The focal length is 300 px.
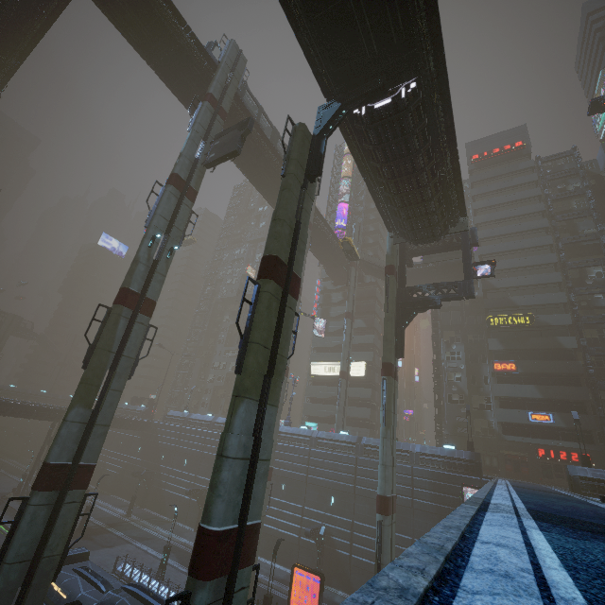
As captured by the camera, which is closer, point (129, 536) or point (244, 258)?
point (129, 536)

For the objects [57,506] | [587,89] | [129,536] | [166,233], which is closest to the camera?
[57,506]

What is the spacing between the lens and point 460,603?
5.77ft

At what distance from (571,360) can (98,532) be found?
5815cm

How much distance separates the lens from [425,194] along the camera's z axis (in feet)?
63.0

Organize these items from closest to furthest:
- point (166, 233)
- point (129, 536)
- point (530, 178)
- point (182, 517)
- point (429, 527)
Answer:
1. point (166, 233)
2. point (429, 527)
3. point (129, 536)
4. point (182, 517)
5. point (530, 178)

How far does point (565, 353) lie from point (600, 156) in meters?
35.0

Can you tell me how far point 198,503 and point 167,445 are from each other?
40.6 feet

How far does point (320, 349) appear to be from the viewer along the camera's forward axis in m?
57.2

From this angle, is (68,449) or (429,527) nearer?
(68,449)

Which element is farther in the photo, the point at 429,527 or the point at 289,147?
the point at 429,527

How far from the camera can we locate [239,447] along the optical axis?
30.5 ft

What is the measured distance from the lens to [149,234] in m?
18.9

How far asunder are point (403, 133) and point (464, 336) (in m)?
37.7

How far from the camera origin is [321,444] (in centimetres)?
3684

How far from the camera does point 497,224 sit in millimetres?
47312

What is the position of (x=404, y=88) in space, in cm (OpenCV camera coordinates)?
(489, -1031, 1456)

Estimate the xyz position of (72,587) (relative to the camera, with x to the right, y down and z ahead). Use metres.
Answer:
(-13.38, 16.56, 17.58)

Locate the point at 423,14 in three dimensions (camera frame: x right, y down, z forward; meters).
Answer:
(5.10, -12.10, 12.71)

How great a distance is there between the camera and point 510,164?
50562mm

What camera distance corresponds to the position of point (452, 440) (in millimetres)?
40625

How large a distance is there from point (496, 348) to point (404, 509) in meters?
23.5

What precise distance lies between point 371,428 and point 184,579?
99.6 feet
